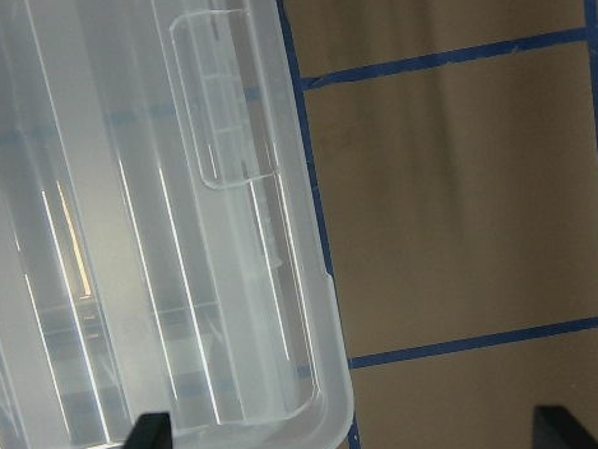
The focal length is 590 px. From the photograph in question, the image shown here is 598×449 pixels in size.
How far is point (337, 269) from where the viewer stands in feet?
1.626

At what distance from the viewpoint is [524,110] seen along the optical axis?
46.7 centimetres

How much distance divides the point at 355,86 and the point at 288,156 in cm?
18.1

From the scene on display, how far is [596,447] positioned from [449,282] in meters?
0.377

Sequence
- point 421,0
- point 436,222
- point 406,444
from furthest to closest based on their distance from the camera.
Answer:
point 406,444 > point 436,222 > point 421,0

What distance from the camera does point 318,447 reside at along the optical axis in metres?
0.345

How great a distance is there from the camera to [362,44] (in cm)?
45.8

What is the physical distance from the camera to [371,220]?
48.5cm

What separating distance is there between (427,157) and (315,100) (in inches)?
4.02

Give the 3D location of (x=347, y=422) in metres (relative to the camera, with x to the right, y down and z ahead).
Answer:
(0.028, 0.115, 0.344)

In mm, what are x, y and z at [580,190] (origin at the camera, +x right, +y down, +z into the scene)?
(232, -28, 480)

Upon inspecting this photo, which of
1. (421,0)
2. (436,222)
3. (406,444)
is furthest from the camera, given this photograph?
(406,444)

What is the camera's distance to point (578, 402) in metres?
0.517

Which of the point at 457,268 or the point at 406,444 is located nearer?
the point at 457,268

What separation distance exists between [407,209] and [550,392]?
20.7cm

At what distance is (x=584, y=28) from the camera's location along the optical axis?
0.454m

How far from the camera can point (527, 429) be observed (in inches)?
20.55

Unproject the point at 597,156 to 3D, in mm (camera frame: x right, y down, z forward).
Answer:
(243, -56, 474)

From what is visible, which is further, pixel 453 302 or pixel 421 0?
pixel 453 302

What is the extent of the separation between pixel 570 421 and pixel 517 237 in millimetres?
373

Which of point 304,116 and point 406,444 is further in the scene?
point 406,444

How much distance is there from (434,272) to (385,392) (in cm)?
11.4

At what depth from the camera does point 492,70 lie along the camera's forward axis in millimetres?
461
